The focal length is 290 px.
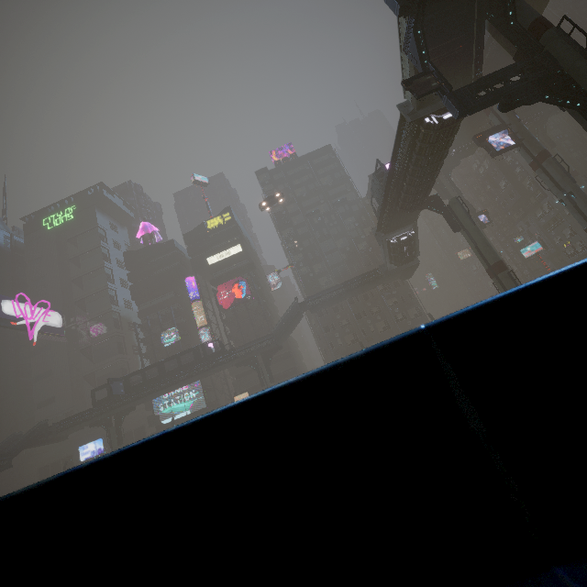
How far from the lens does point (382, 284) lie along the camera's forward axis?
1917 inches

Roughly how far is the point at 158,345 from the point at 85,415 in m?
16.9

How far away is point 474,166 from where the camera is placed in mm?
69000

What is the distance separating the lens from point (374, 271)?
44094mm

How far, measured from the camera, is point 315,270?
57.3 metres

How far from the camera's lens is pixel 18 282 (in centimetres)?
7800

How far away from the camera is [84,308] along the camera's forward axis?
225 ft

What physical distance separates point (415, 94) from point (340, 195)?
45.6 m

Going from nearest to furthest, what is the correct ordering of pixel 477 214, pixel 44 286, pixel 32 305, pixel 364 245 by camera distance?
pixel 477 214
pixel 364 245
pixel 32 305
pixel 44 286

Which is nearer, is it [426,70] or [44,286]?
[426,70]

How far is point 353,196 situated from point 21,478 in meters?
90.5

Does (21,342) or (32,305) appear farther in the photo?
(21,342)

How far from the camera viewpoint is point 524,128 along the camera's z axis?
31.9 m

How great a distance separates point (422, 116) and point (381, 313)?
1428 inches

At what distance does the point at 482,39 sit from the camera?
19516 millimetres

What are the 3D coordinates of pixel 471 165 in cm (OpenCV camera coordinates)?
(4228, -3032, 6956)

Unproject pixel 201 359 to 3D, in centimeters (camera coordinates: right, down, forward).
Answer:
(-1397, 1007, 4447)

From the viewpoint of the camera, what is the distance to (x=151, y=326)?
197ft

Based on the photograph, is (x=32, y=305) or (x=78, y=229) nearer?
(x=32, y=305)

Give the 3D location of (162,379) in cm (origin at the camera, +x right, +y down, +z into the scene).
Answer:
(-1984, 1302, 4456)

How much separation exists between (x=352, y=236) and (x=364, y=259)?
5287 mm

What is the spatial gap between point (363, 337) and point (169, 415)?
37.3 m

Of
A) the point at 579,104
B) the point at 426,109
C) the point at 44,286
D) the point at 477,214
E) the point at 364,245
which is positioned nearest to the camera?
the point at 579,104
